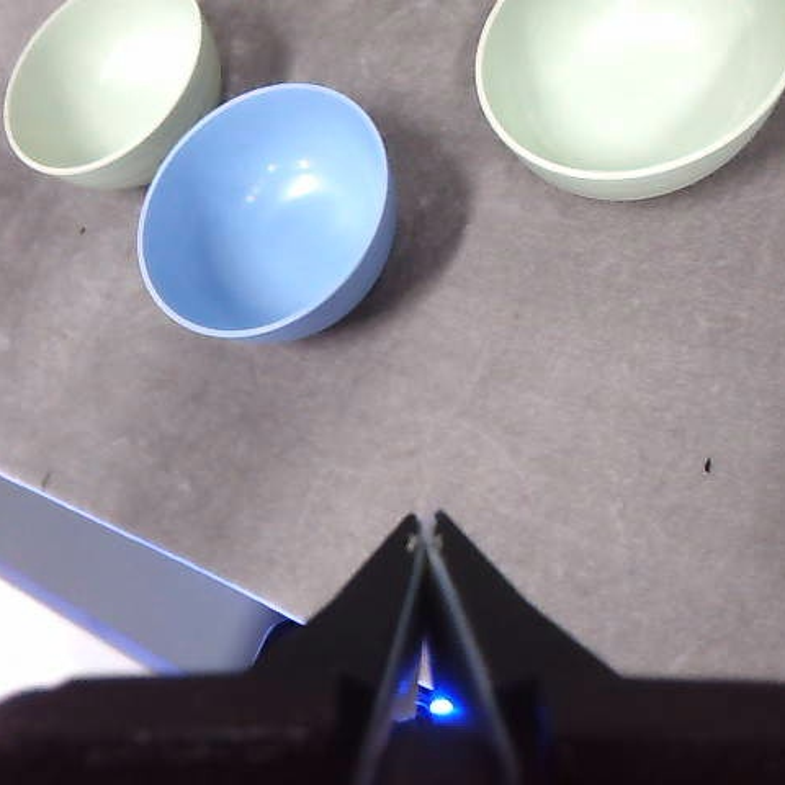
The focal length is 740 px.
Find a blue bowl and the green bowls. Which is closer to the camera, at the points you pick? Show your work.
Blue bowl: at (264, 211), depth ≈ 41.8 cm
Green bowls: at (112, 85), depth ≈ 47.9 cm
Depths: 41.8 < 47.9
Closer to the camera: blue bowl
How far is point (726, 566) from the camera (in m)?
0.296
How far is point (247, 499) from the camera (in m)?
0.375
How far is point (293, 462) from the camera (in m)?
0.373
